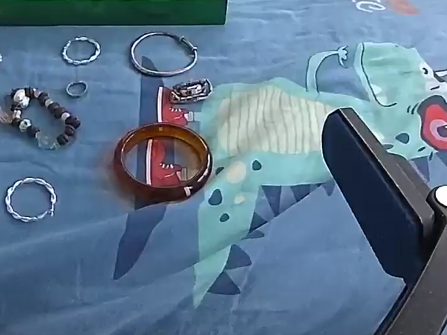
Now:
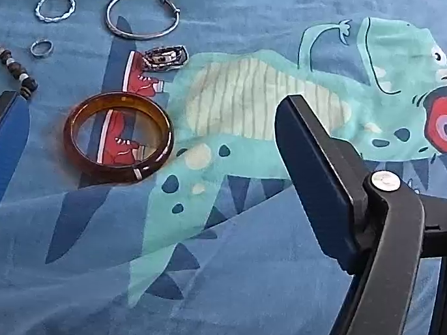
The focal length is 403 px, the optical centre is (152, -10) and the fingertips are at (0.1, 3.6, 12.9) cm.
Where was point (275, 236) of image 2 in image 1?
[310, 232]
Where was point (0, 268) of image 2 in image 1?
[70, 290]
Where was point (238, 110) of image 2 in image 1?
[262, 131]
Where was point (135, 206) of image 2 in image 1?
[187, 220]
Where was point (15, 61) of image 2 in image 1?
[54, 102]
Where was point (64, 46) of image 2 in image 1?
[97, 86]
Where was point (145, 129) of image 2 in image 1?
[184, 154]
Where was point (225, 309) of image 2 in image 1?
[277, 298]
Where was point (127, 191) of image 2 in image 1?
[179, 207]
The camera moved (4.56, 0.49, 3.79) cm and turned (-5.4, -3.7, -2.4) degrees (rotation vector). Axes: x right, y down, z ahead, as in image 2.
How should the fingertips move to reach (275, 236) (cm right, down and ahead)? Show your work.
Match in image 1: (310, 232)
Lens distortion: too large to triangulate
Depth ≈ 20.1 cm
Right of the camera ≈ 7.4 cm
Down from the camera ≈ 14.8 cm
From the fingertips = (right, down, depth) - fingertips = (7.4, 14.8, 20.1) - (0.1, 3.6, 12.9) = (7.3, 11.2, 7.2) cm
Would closing now pinch that exact spot? no
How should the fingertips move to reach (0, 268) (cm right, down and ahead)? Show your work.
Match in image 1: (70, 290)
Lens distortion: too large to triangulate
Depth ≈ 18.8 cm
Right of the camera ≈ -9.3 cm
Down from the camera ≈ 16.9 cm
From the fingertips = (right, down, depth) - fingertips = (-9.3, 16.9, 18.8) - (0.1, 3.6, 12.9) = (-9.4, 13.3, 5.9) cm
Would closing now pinch that exact spot? no
